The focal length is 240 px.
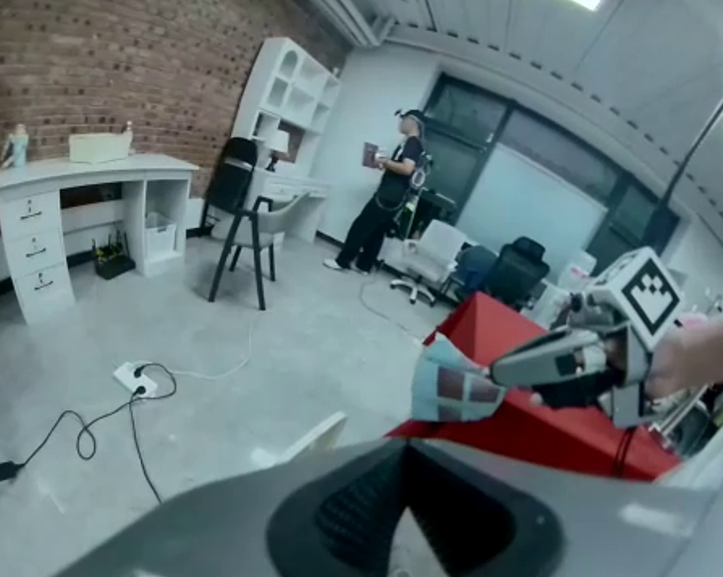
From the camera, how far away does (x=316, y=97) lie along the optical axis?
229.8cm

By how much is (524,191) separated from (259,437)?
3.445m

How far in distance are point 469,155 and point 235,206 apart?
266.7 centimetres

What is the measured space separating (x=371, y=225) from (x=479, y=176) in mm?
1572

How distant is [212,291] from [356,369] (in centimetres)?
102.6

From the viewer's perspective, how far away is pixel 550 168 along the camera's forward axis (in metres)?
2.352

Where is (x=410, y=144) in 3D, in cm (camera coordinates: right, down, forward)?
(41.0, -134.6, 210.7)

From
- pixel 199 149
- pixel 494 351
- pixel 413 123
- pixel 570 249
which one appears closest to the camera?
pixel 494 351

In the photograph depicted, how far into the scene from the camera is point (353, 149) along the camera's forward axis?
2884 millimetres

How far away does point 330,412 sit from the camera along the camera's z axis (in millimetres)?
1079

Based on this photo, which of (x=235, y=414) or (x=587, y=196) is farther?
(x=587, y=196)

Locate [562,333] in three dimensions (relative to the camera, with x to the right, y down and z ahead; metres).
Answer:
(0.205, 0.042, 0.198)

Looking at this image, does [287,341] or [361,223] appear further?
[361,223]

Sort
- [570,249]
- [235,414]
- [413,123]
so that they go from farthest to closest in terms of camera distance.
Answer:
1. [570,249]
2. [413,123]
3. [235,414]

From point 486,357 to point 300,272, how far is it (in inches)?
80.99

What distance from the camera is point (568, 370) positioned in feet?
0.507

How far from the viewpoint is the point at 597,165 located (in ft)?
6.797

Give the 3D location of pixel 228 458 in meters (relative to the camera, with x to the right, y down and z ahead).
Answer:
(-0.519, 0.609, 0.746)

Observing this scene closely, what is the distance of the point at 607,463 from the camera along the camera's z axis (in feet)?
0.825

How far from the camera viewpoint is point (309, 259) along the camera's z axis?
2631mm

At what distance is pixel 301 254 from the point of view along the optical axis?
2.663 m

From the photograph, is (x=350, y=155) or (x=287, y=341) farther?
(x=350, y=155)

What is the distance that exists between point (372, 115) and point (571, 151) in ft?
8.104
